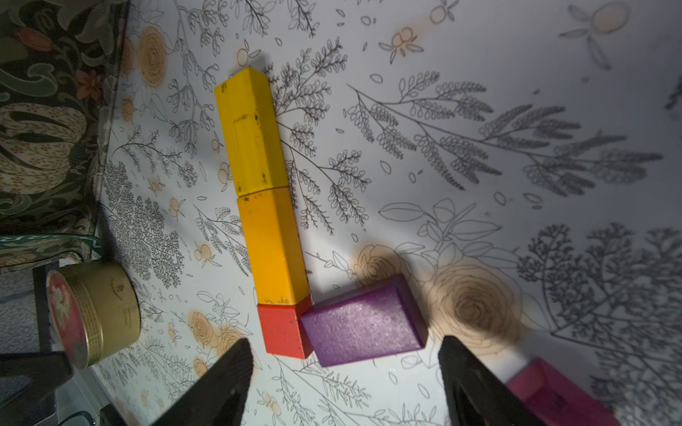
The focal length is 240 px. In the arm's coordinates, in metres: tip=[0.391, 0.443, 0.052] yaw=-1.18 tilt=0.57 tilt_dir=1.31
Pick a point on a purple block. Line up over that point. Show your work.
Purple block: pixel (365, 324)
Going straight down, the gripper lands at: (364, 325)
Offset right in the picture ≈ 0.000 m
Offset up in the picture ≈ 0.001 m
Picture right, in the arm's axes = (cos(yaw), sin(yaw)) = (cos(-1.18), sin(-1.18)) = (0.381, -0.925)
Picture up, in the arm's axes = (-sin(yaw), cos(yaw)) = (0.925, 0.381)
Move = offset right × picture right + offset up × picture up = 0.000 × (0.381, -0.925) + 0.001 × (0.925, 0.381) = (0.001, 0.000) m
Goal = tip + move = (0.391, 0.443) + (0.001, 0.000) = (0.392, 0.443) m
Distance to move = √(0.001² + 0.000²) = 0.001 m
Lined up before moving (within 0.02 m)? 0.001 < 0.02, so yes
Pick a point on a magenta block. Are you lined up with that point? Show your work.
Magenta block: pixel (553, 394)
Going straight down, the gripper lands at: (364, 325)
Offset right in the picture ≈ 0.071 m
Offset up in the picture ≈ -0.004 m
Picture right, in the arm's axes = (cos(yaw), sin(yaw)) = (cos(-1.18), sin(-1.18)) = (0.381, -0.925)
Picture up, in the arm's axes = (-sin(yaw), cos(yaw)) = (0.925, 0.381)
Move = offset right × picture right + offset up × picture up = 0.071 × (0.381, -0.925) + (-0.004) × (0.925, 0.381) = (0.023, -0.067) m
Goal = tip + move = (0.391, 0.443) + (0.023, -0.067) = (0.414, 0.376) m
Distance to move = √(0.023² + (-0.067)²) = 0.071 m
Lined up (within 0.02 m)? 0.071 ≥ 0.02, so no
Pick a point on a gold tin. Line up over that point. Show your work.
Gold tin: pixel (92, 313)
Going straight down, the gripper lands at: (364, 325)
Offset right in the picture ≈ -0.262 m
Offset up in the picture ≈ -0.053 m (as if seen from straight overhead; perspective puts the point's pixel above the landing spot)
Picture right, in the arm's axes = (cos(yaw), sin(yaw)) = (cos(-1.18), sin(-1.18)) = (0.381, -0.925)
Picture up, in the arm's axes = (-sin(yaw), cos(yaw)) = (0.925, 0.381)
Move = offset right × picture right + offset up × picture up = -0.262 × (0.381, -0.925) + (-0.053) × (0.925, 0.381) = (-0.149, 0.222) m
Goal = tip + move = (0.391, 0.443) + (-0.149, 0.222) = (0.242, 0.665) m
Distance to move = √((-0.149)² + 0.222²) = 0.267 m
Lined up before moving (within 0.02 m)? 0.267 ≥ 0.02, so no
